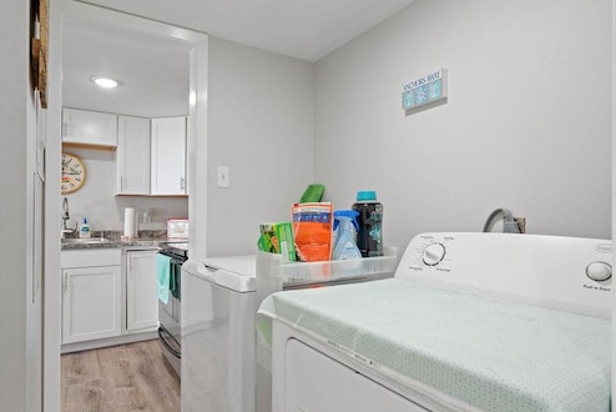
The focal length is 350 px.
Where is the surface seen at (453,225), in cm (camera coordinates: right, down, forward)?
(57, 8, 148)

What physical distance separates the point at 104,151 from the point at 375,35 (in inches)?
127

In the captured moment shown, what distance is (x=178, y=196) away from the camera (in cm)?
401

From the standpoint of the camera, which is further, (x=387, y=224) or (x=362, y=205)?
(x=387, y=224)

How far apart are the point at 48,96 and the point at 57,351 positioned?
1131 mm

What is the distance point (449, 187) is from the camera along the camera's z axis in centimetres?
150

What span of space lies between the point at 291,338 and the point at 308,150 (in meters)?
1.52

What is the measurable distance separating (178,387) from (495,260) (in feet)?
7.43

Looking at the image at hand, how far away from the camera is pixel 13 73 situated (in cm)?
71

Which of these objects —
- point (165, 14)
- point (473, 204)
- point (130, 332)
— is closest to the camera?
point (473, 204)

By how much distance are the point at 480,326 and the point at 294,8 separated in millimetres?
1559

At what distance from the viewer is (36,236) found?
3.66 feet

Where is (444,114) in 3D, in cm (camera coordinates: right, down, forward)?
(55, -37, 152)

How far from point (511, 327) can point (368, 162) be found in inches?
48.1

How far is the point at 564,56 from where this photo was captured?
1204 mm

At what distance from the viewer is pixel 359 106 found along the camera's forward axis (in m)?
1.92

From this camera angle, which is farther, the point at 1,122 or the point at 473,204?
the point at 473,204

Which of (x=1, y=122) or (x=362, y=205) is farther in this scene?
(x=362, y=205)

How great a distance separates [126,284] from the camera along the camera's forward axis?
3.14m

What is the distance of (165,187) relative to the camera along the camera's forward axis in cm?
372

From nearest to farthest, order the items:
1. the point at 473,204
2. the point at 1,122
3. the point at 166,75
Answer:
the point at 1,122 → the point at 473,204 → the point at 166,75

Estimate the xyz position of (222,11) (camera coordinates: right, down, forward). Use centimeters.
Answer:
(-42, -94, 169)

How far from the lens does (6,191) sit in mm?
695
